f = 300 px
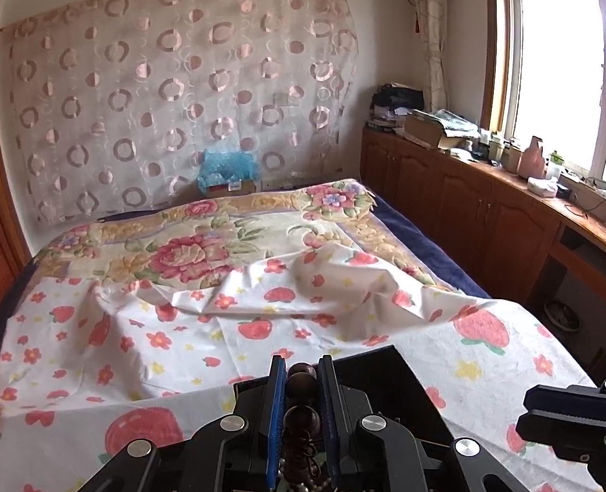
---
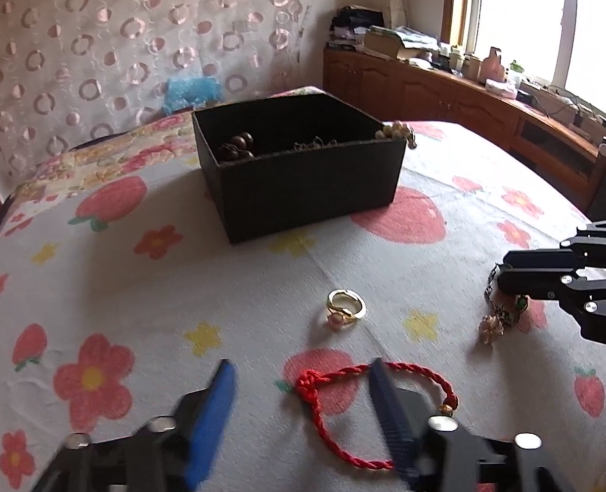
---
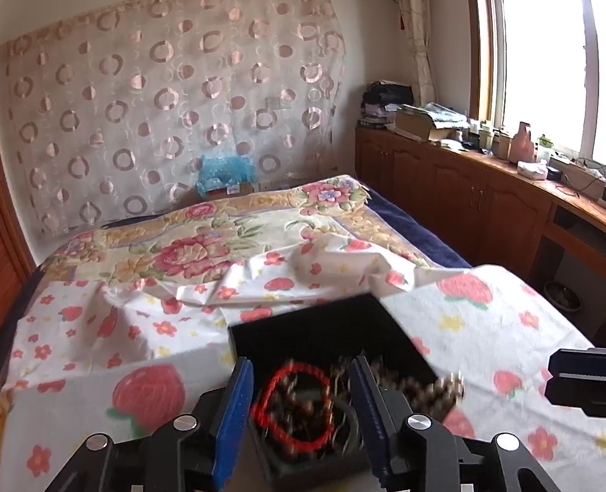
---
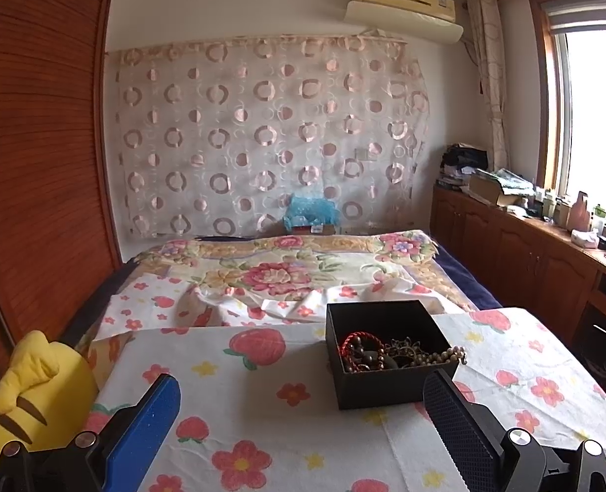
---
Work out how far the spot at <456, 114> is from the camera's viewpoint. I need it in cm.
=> 205.7 cm, roughly.
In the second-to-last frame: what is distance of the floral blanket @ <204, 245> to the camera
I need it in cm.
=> I'd say 104.7 cm.
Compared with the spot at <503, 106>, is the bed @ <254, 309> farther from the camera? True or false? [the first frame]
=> false
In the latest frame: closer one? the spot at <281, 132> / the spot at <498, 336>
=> The spot at <498, 336> sits closer.
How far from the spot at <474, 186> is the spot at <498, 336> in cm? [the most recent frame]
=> Looks like 170.0 cm.
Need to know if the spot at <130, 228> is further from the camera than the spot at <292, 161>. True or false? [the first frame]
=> false
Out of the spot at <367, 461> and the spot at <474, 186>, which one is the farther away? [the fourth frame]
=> Probably the spot at <474, 186>.
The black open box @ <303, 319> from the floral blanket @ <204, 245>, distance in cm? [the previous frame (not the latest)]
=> They're about 87.9 cm apart.
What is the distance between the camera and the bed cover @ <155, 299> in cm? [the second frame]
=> Its depth is about 15.8 cm.
